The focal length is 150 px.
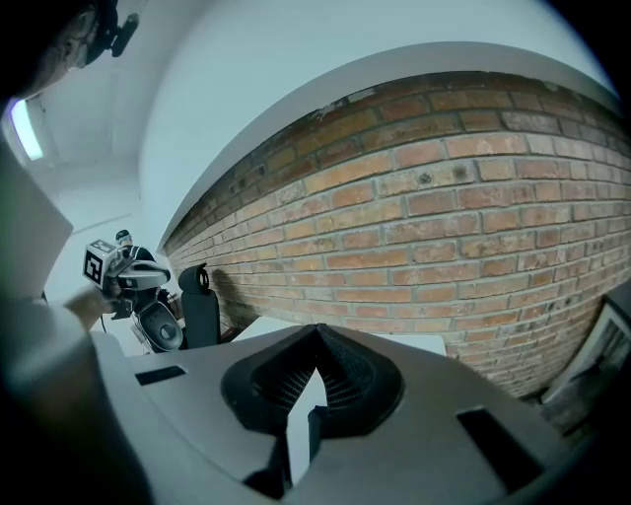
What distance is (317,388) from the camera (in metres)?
0.331

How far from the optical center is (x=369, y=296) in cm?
43.4

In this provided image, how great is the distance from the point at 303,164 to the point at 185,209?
775 millimetres

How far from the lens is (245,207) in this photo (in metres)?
0.552

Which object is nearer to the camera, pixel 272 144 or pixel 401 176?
pixel 401 176

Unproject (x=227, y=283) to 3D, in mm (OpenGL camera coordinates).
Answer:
(-553, -191, -841)

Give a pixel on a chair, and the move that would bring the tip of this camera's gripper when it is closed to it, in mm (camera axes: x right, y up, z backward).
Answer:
(202,301), offset (-623, -216, -586)

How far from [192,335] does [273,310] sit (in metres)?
0.653

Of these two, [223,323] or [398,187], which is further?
[223,323]

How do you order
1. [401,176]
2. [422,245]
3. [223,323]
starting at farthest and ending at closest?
1. [223,323]
2. [422,245]
3. [401,176]

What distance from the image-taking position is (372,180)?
0.330 meters

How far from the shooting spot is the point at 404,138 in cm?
26.1

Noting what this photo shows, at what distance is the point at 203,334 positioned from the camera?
668 mm

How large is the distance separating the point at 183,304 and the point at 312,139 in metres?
1.219

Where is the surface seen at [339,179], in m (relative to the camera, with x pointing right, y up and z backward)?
(0.061, 0.192, -0.363)

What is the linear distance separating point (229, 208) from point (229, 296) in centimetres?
59.5

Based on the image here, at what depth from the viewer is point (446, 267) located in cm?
30.9

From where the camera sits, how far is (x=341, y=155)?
0.339 meters
